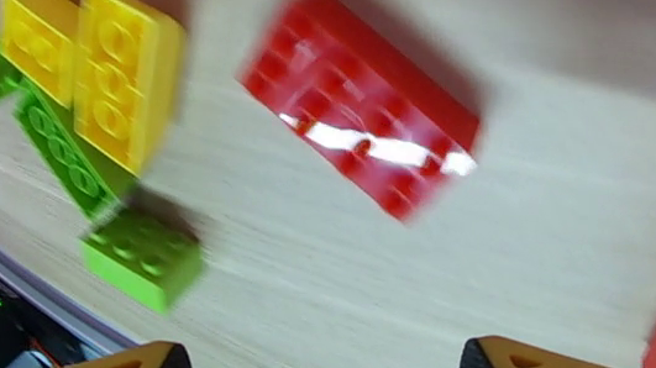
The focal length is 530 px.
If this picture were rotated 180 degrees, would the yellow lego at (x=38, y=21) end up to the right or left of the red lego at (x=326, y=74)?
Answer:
right
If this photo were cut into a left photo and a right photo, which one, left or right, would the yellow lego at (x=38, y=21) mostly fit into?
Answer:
left
